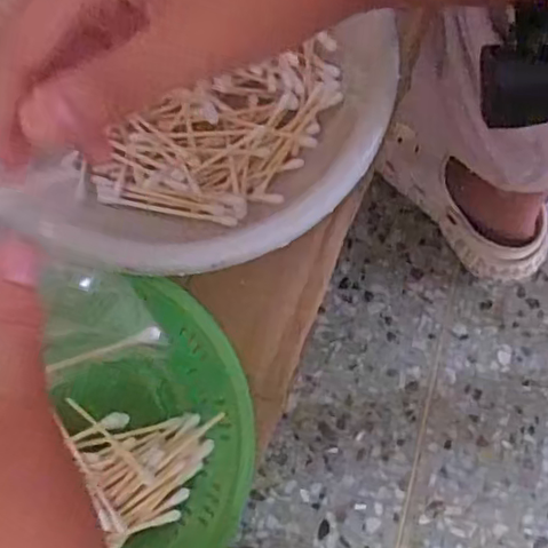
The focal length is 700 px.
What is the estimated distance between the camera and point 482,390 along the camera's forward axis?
2.469 feet

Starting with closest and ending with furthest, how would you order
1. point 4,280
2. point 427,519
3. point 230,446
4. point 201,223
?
point 4,280 → point 230,446 → point 201,223 → point 427,519

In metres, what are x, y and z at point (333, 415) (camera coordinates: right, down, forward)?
(0.066, 0.154, 0.760)

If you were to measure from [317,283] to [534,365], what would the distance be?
49.3 centimetres

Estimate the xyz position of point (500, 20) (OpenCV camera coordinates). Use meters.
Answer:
(0.084, -0.094, 0.251)

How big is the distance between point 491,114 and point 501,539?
1.920ft

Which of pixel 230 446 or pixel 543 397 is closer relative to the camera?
pixel 230 446

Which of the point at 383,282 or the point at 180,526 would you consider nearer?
the point at 180,526

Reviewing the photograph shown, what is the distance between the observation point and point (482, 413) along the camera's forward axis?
747mm

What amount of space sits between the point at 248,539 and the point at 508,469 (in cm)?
28.4

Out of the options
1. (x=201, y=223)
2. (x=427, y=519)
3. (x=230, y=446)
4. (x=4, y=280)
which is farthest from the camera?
(x=427, y=519)

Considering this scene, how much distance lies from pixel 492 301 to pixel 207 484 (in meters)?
0.541

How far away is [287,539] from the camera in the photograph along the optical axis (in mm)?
737

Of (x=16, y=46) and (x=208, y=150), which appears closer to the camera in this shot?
(x=16, y=46)

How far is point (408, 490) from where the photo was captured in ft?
2.417

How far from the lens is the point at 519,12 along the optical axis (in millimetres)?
248

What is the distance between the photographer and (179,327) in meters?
0.310

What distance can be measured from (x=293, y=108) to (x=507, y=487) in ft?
1.797

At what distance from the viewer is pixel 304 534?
0.737 metres

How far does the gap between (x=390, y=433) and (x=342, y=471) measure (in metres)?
0.066

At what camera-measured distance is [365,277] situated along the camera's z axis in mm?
792

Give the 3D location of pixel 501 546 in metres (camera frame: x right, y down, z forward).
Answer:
(0.238, 0.285, 0.717)

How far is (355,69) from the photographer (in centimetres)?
34.3
